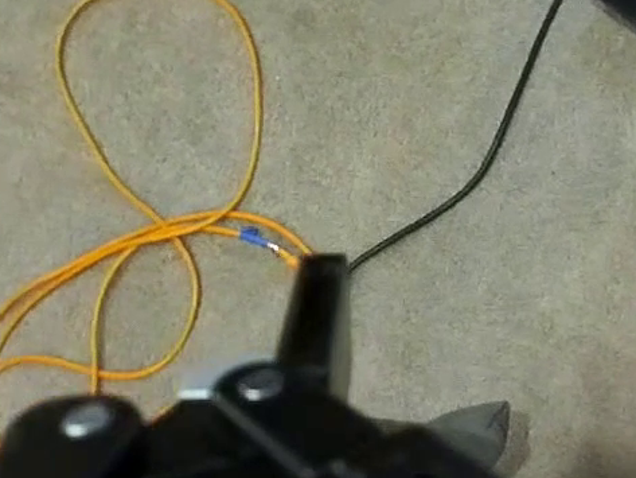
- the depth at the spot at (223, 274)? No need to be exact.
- The spot at (223, 274) sits about 1.4 metres away.
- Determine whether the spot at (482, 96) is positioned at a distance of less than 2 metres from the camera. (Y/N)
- Y
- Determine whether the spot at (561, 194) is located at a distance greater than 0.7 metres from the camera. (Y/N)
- Y
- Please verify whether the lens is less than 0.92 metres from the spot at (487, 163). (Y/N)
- N
